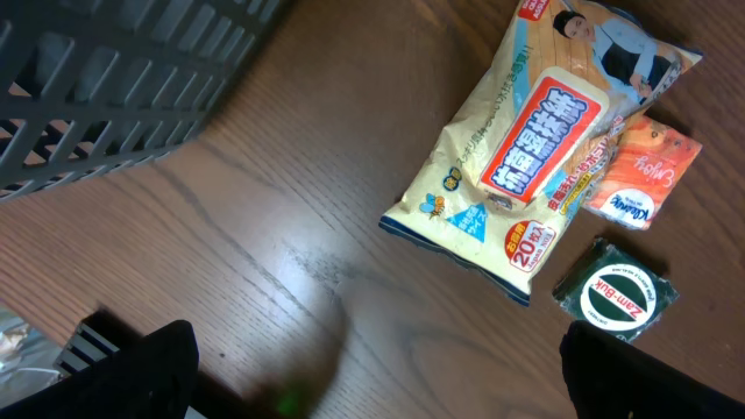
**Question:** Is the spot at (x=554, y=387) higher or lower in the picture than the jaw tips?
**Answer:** Lower.

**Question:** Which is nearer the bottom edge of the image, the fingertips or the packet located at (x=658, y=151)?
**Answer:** The fingertips.

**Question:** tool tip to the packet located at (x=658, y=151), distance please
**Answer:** Roughly 273 mm.

